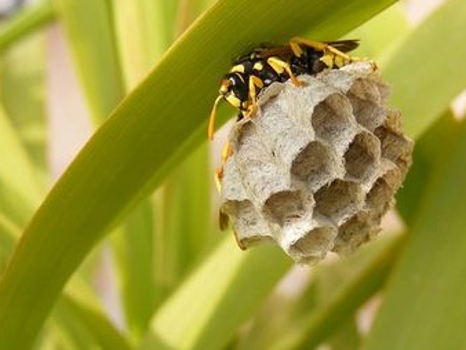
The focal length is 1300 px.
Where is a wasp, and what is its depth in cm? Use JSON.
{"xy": [275, 72], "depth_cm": 14.9}
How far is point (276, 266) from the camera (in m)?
0.20
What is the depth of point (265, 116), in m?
0.15
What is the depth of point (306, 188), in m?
0.15
